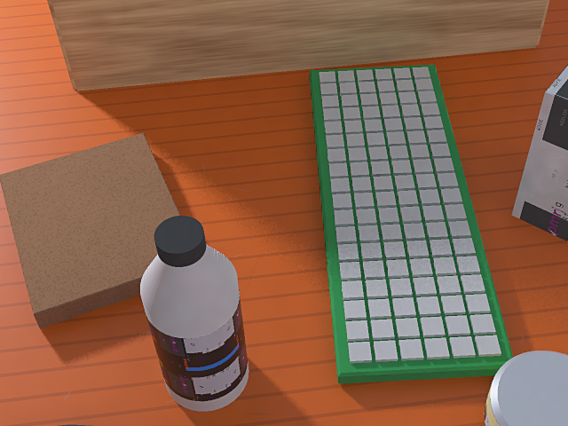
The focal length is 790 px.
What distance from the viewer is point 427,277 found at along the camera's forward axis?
0.629m

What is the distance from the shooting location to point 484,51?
0.847 m

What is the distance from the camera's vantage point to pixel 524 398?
0.536 m

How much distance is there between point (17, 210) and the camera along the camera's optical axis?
68.6 centimetres

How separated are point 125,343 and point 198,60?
32.7 centimetres

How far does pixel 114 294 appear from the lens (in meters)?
0.634

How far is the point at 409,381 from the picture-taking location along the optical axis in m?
0.587

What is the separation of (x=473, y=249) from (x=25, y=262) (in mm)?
365

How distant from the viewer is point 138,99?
81.3cm

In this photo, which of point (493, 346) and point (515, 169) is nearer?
point (493, 346)

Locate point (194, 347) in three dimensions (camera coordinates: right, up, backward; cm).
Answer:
(-5.8, -8.7, -51.3)

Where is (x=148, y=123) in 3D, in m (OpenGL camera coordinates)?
(-0.134, 0.088, -0.788)

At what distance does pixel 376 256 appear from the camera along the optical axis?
0.645m

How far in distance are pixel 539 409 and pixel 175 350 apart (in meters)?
0.246

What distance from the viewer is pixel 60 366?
0.605 metres

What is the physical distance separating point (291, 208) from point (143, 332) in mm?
174

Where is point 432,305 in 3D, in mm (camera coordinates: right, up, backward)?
(115, -71, -611)

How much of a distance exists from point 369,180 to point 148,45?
26.9 cm

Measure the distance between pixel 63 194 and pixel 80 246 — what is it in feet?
0.211
